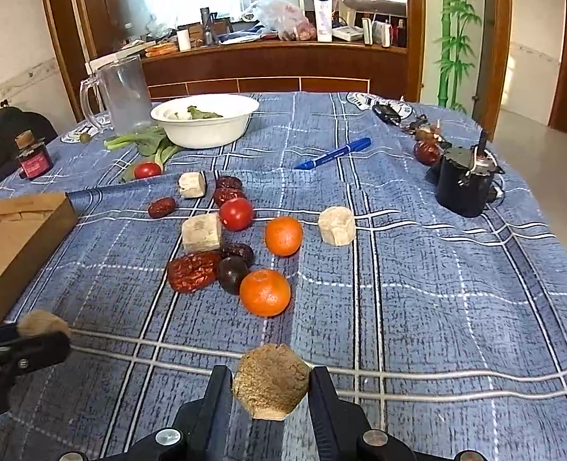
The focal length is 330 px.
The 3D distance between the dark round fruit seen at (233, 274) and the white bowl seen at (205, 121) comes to 242 millimetres.
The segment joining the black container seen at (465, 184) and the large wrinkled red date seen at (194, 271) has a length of 254 millimetres.
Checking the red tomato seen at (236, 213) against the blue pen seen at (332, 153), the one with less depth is the red tomato.
